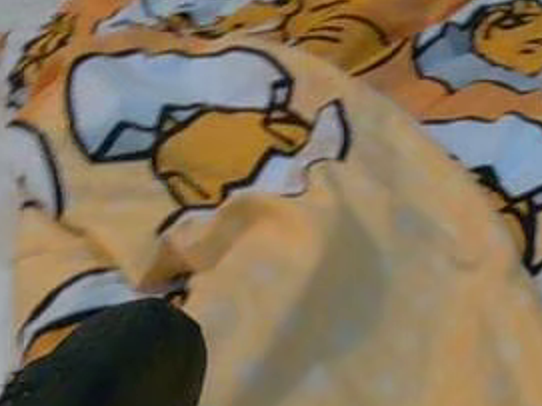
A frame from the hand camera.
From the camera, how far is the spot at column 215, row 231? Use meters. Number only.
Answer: 0.388
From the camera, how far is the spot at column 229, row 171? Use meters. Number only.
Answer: 0.509
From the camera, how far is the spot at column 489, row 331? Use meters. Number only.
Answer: 0.346
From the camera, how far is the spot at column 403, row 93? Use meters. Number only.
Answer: 0.584
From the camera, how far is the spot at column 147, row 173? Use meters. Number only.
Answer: 0.502
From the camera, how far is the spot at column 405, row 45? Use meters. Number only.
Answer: 0.638
